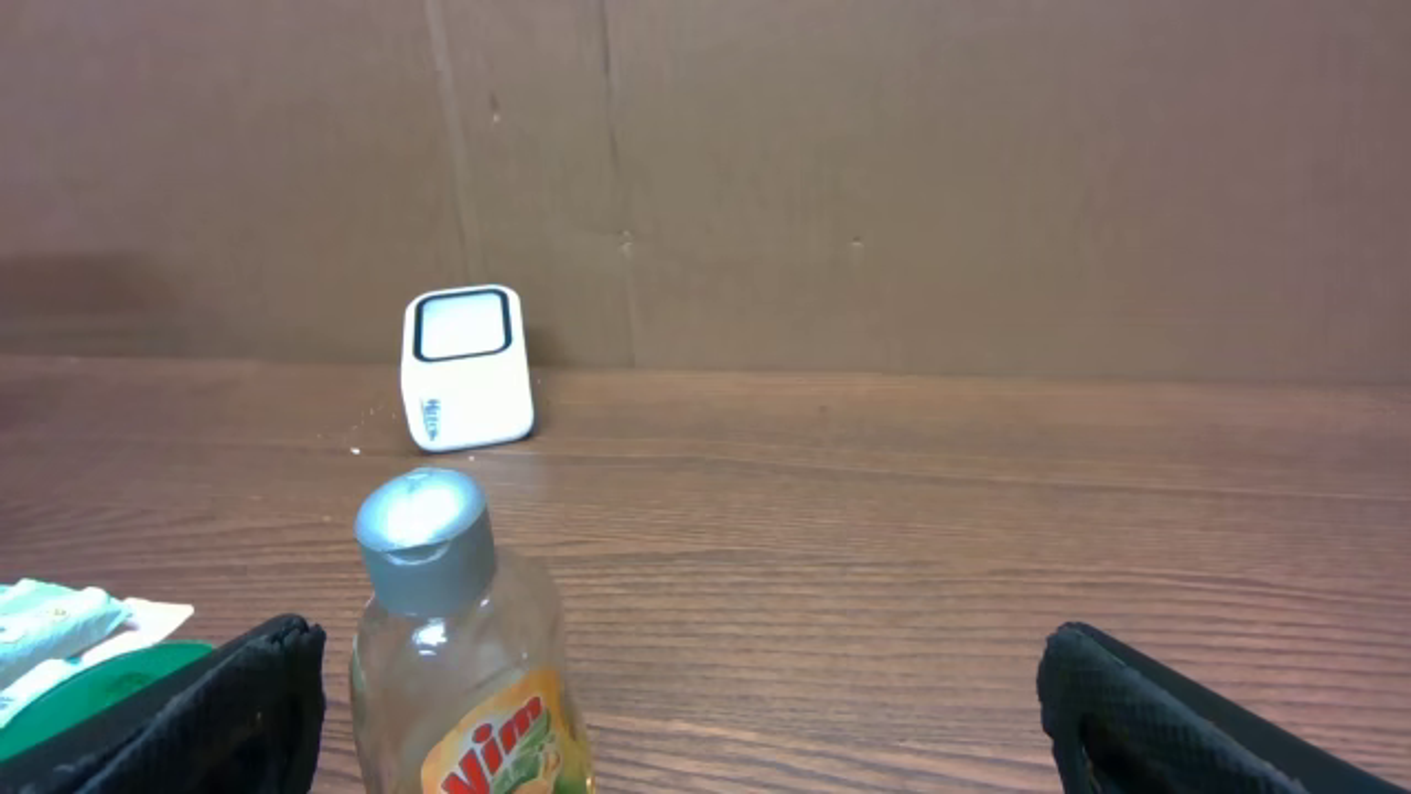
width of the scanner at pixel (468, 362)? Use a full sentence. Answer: The real width of the scanner at pixel (468, 362) is roughly 9 centimeters.
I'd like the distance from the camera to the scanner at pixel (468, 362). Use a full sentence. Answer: In camera coordinates, the scanner at pixel (468, 362) has a depth of 52 centimeters.
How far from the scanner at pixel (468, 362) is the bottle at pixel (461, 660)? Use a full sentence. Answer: From the bottle at pixel (461, 660) to the scanner at pixel (468, 362) it is 37 centimeters.
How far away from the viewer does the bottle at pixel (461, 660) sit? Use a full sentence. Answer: The bottle at pixel (461, 660) appears at a camera distance of 18 centimeters.
